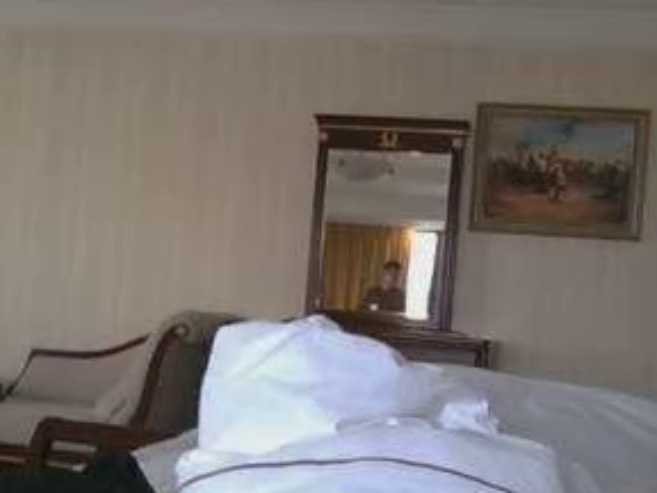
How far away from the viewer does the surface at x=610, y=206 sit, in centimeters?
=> The camera is 401.3 cm from the surface at x=610, y=206.
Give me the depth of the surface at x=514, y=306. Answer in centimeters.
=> It's roughly 408.8 cm from the lens.
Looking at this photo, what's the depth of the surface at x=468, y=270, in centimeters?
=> Looks like 416.0 cm.
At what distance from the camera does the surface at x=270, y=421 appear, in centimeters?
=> Somewhere near 90.6 cm.
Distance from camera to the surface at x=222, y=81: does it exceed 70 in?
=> Yep
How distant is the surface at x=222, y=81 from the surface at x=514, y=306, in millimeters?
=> roughly 1784 mm
